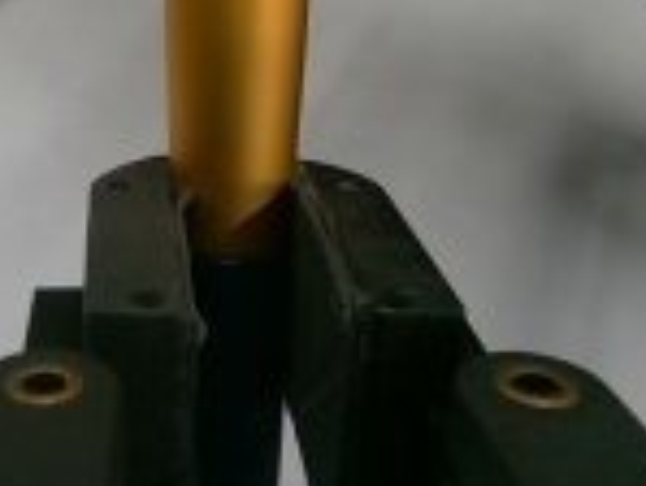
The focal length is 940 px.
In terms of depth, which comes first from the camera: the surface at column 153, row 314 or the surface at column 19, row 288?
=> The surface at column 153, row 314
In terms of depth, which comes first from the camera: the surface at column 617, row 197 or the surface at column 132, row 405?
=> The surface at column 132, row 405
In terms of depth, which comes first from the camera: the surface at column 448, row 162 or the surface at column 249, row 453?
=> The surface at column 249, row 453
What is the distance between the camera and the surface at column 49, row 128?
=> Roughly 307 mm
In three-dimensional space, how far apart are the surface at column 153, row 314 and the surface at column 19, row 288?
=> Roughly 204 mm
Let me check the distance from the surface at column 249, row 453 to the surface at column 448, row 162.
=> Roughly 297 mm
